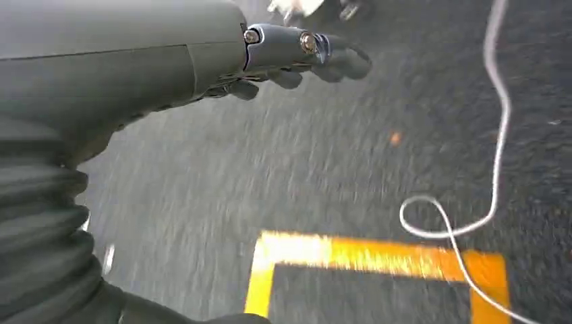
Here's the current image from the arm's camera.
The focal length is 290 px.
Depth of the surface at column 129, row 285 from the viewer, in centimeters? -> ~94.0 cm
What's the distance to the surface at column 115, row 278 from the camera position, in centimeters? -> ~96.8 cm
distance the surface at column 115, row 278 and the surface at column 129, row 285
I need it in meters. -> ~0.073 m
